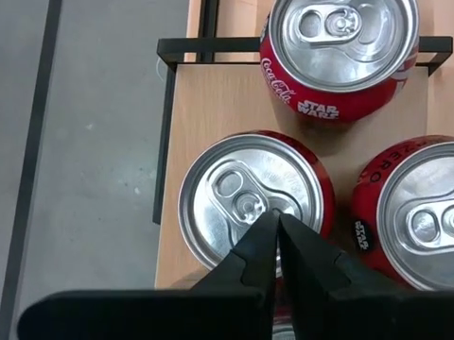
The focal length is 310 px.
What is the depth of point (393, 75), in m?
0.109
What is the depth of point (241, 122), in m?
0.237
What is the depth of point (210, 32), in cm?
39.9
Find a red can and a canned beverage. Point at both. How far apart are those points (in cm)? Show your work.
Red can: at (338, 50), depth ~ 11.1 cm
Canned beverage: at (451, 206), depth ~ 10.0 cm
Offset in the image plane ~ 6.5 cm
Depth offset = 11.1 - 10.0 = 1.1 cm
Distance = sqrt(offset in the image plane**2 + depth offset**2) = sqrt(6.5**2 + 1.1**2) = 6.6 cm
